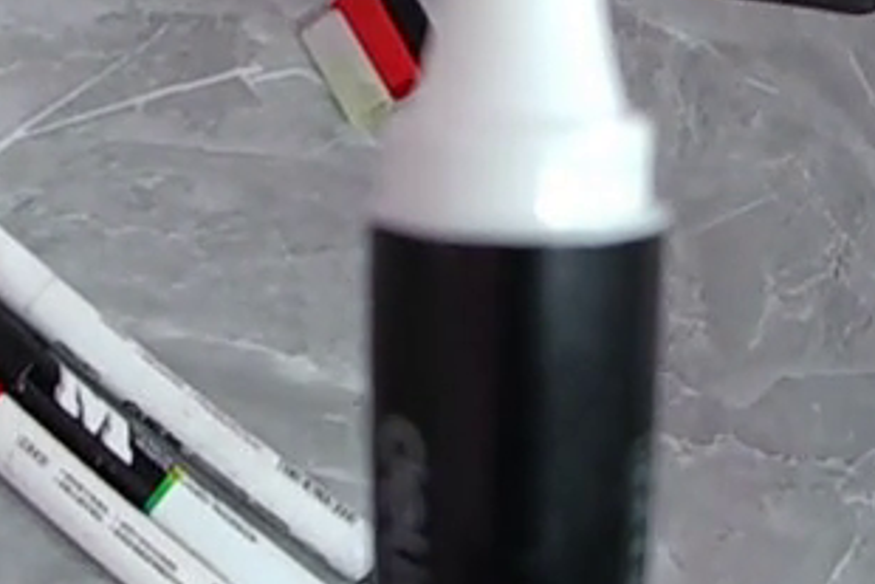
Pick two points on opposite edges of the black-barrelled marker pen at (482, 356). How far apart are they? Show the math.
Actual span ≈ 1.3 cm
Edge pixels: (372, 350), (656, 366)
Apparent span = sqrt((656 - 372)^2 + (366 - 350)^2) = 284 px
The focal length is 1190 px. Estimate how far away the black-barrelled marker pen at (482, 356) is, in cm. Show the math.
Depth = focal length * actual span / apparent span = 1190 * 1.3 / 284 = 5.4 cm
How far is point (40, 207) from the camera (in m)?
0.302
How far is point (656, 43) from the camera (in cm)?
48.9
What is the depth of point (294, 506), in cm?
28.6
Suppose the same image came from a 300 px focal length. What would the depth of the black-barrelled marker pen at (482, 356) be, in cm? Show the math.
Depth = focal length * actual span / apparent span = 300 * 1.3 / 284 = 1.4 cm
